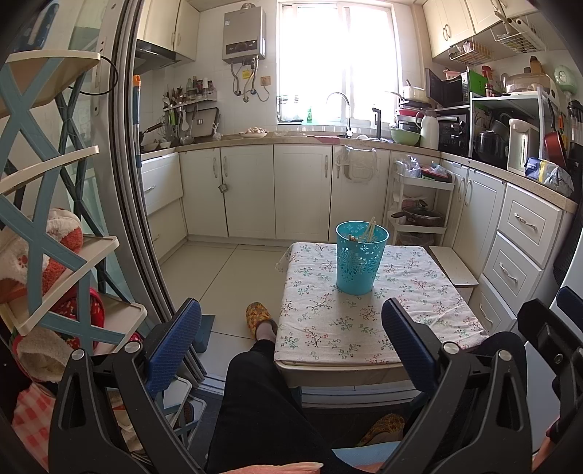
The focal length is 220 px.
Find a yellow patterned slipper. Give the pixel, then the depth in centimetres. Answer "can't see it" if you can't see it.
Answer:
[259, 314], 91.9 cm
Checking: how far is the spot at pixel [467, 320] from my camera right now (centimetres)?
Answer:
Looks like 39.4 cm.
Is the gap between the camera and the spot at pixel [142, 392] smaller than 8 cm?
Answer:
Yep.
